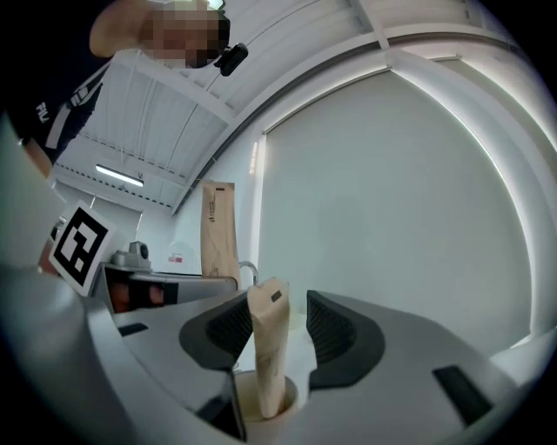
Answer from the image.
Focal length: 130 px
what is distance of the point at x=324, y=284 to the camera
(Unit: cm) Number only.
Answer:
61.5
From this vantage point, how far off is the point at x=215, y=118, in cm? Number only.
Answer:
146.4
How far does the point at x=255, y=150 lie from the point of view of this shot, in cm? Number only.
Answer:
123.9
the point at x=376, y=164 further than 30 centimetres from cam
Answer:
yes
